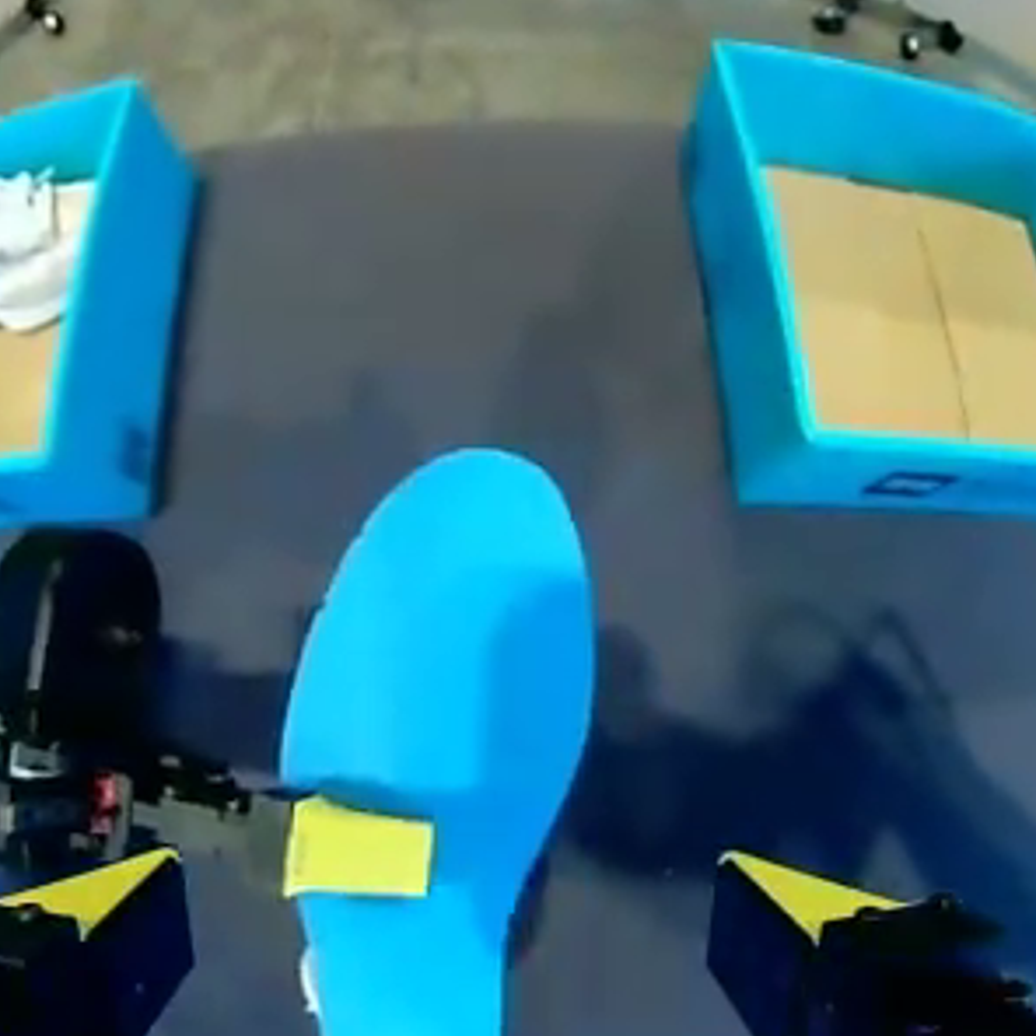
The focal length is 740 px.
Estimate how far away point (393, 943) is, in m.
0.199
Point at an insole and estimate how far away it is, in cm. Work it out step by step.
Pixel: (446, 673)
Endpoints: (286, 777), (545, 838)
Span in pixels = √((545 − 286)² + (838 − 777)²) = 266 px
Real span ≈ 7.8 cm
Distance = focal length × real span / span in pixels = 740 × 7.8 / 266 = 21.7 cm
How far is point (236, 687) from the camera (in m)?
0.487
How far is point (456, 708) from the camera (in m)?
0.208
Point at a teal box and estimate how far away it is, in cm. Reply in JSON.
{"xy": [141, 225], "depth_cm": 44.3}
